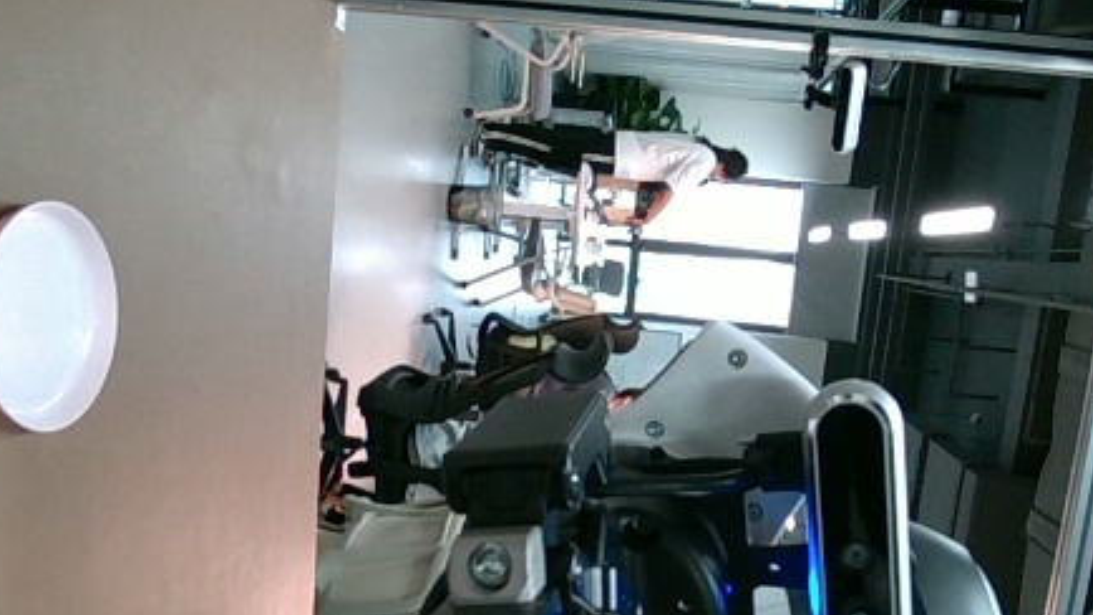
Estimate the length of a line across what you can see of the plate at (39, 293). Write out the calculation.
Actual size ≈ 18.4 cm
Opposite edges: (40, 202), (40, 432)
Size in the image = 432 − 202 = 230 px
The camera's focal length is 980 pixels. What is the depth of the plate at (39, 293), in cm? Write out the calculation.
Distance = focal length × actual size ÷ size in the image = 980 × 18.4 ÷ 230 = 78.4 cm
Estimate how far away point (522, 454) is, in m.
0.18
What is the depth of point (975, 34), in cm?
129.7
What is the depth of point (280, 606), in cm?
143.1
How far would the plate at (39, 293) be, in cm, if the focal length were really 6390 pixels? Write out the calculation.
Distance = focal length × actual size ÷ size in the image = 6390 × 18.4 ÷ 230 = 511.2 cm
